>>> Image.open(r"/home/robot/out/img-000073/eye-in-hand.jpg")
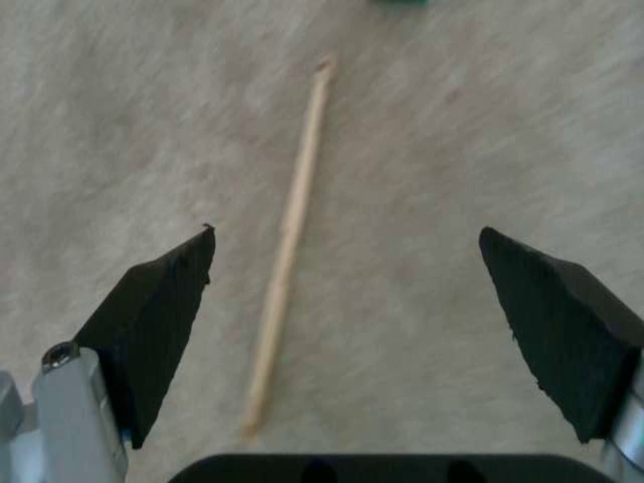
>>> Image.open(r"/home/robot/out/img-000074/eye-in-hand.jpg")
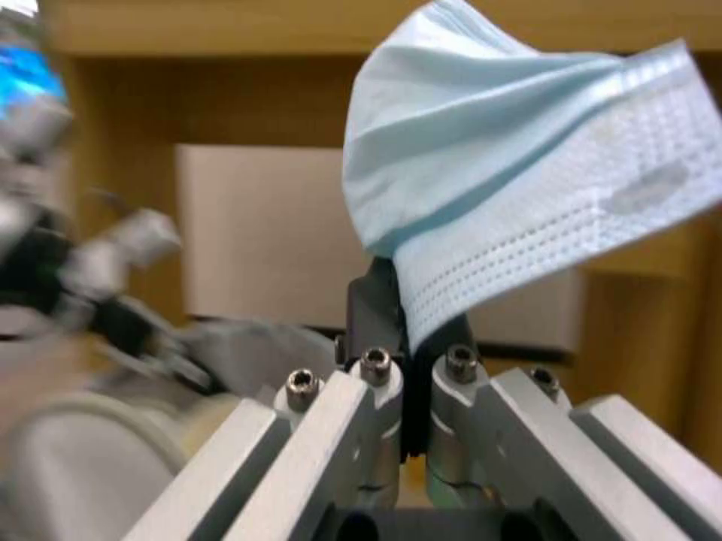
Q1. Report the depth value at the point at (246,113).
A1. 102.6 cm

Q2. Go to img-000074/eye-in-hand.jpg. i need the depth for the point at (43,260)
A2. 27.2 cm

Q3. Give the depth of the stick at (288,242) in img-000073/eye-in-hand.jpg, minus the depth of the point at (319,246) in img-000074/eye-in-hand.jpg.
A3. -105.0 cm

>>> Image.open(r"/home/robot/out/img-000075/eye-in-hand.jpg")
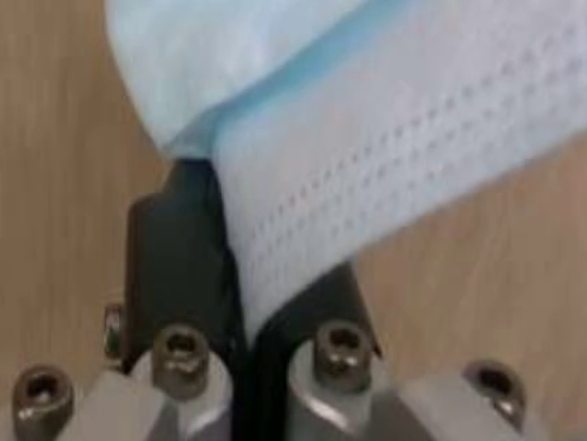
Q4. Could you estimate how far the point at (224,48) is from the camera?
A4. 11.5 cm

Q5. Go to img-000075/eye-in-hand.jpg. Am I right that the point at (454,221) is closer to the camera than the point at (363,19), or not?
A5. nope

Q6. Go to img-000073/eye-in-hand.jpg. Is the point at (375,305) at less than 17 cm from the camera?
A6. nope

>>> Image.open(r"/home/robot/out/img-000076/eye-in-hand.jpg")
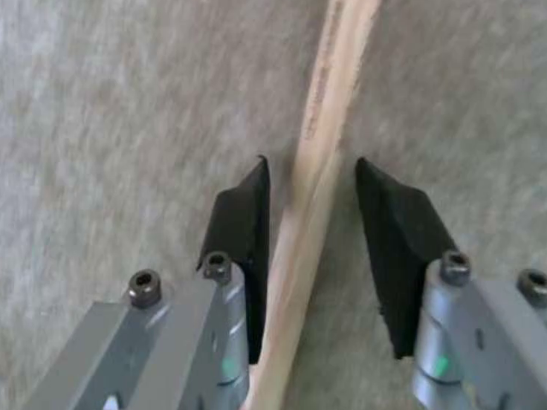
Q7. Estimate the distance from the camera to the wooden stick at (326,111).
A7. 12.3 cm

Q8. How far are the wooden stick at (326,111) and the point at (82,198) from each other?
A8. 10.2 cm

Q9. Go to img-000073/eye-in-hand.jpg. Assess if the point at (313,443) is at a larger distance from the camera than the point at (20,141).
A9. nope

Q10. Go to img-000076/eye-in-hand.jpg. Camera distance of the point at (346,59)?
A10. 12.1 cm

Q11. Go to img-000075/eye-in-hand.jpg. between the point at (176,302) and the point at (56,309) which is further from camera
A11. the point at (56,309)

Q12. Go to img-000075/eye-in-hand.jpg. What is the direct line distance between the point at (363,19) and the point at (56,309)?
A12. 14.5 cm

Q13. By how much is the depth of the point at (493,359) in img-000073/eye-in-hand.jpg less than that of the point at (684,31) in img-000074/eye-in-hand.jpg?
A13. 32.4 cm

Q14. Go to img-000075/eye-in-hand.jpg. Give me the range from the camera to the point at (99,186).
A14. 22.6 cm

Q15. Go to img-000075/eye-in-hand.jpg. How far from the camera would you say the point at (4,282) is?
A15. 21.4 cm

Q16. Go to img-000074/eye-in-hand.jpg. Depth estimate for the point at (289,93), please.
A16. 100.4 cm

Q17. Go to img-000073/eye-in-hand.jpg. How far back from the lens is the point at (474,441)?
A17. 25.7 cm

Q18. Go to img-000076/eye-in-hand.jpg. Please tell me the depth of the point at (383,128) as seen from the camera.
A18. 12.2 cm

